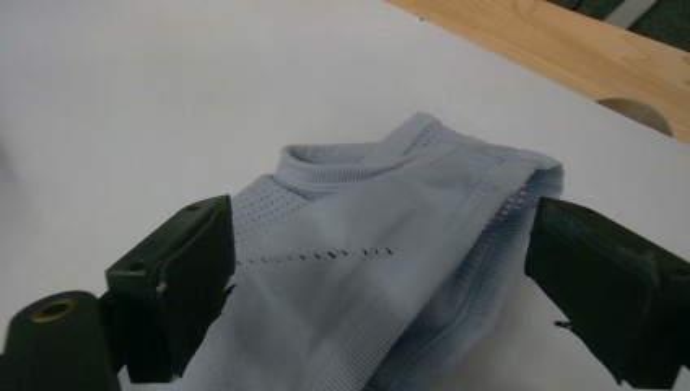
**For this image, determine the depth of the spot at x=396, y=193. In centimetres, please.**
14.6 cm from the camera.

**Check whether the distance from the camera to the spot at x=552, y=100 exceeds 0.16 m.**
yes

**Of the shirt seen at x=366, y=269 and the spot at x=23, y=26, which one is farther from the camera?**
Looks like the spot at x=23, y=26.

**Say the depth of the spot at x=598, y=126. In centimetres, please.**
It's 20.5 cm away.

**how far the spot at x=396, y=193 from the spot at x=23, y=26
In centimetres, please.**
Estimated: 40.7 cm.

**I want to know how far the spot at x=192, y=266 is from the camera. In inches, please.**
Roughly 2.9 in.

